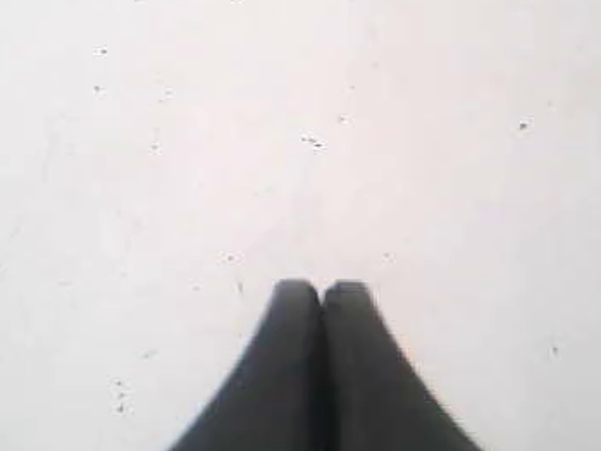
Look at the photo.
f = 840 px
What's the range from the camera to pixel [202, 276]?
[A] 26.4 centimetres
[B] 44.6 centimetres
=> [A]
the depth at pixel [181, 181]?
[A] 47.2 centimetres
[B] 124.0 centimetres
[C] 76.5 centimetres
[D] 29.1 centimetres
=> [D]
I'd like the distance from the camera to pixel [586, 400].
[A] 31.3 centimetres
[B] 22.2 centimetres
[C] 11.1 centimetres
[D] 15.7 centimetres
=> [B]
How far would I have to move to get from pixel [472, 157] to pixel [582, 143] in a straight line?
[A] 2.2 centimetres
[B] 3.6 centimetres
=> [B]
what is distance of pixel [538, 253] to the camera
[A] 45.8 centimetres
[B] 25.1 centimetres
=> [B]
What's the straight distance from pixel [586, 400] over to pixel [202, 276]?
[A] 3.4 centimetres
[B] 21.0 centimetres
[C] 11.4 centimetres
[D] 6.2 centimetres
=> [C]
